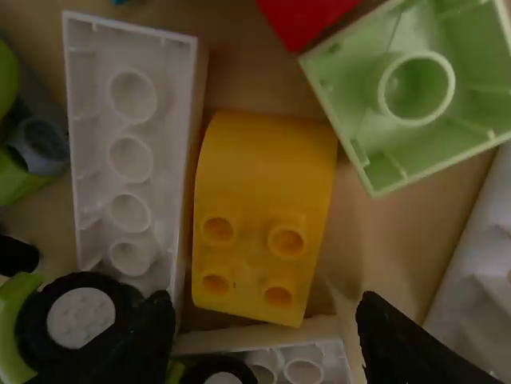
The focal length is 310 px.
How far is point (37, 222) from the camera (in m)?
0.111
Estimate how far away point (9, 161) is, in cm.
8.2
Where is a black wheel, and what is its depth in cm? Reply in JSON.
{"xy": [77, 316], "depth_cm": 8.4}
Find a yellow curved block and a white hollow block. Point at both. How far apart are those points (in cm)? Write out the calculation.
Yellow curved block: at (259, 185), depth: about 7.1 cm
White hollow block: at (131, 152), depth: about 8.2 cm
Gap in the image plane: about 3.5 cm
Depth gap = 8.2 - 7.1 = 1.1 cm
Straight-line distance = sqrt(gap in the image plane^2 + depth gap^2) = sqrt(3.5^2 + 1.1^2) = 3.7 cm
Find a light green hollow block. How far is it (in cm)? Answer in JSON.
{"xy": [412, 87], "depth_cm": 6.5}
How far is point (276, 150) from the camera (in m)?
0.072
